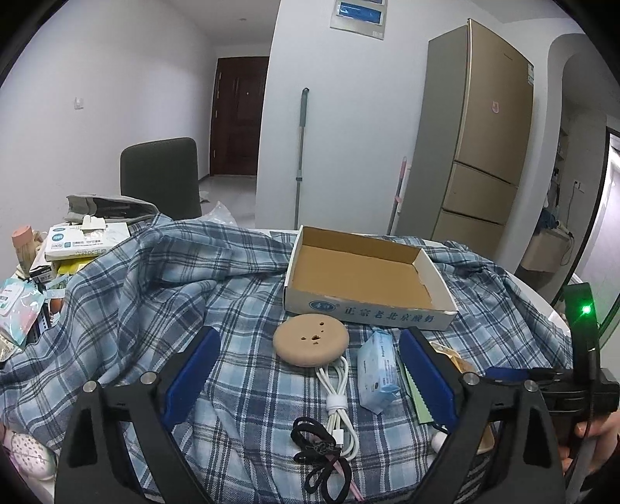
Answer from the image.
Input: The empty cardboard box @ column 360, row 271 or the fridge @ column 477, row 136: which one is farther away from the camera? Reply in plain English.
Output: Of the empty cardboard box @ column 360, row 271 and the fridge @ column 477, row 136, the one sitting further away is the fridge.
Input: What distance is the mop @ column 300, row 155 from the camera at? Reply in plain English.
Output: The range from the camera to the mop @ column 300, row 155 is 50.2 in.
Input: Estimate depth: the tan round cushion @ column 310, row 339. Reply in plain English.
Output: Measured from the camera, the tan round cushion @ column 310, row 339 is 9.2 in away.
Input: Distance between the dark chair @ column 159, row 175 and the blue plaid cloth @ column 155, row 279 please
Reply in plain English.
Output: The estimated distance from the blue plaid cloth @ column 155, row 279 to the dark chair @ column 159, row 175 is 29.6 in.
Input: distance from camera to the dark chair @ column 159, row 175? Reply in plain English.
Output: The dark chair @ column 159, row 175 lies at roughly 30.6 in from the camera.
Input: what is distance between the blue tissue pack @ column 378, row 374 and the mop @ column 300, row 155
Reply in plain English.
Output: The actual distance between the blue tissue pack @ column 378, row 374 and the mop @ column 300, row 155 is close to 51.3 in.
